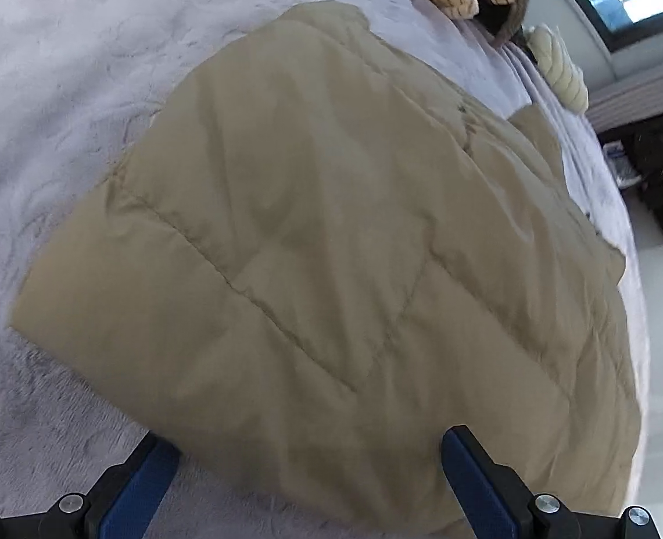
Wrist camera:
Query: What depth would a depth sensor at the camera report for the jacket at (330,259)? Write absent for anything that's not in the picture.
Result: It's roughly 11.7 cm from the lens.
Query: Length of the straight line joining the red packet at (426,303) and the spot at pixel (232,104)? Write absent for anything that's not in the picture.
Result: absent
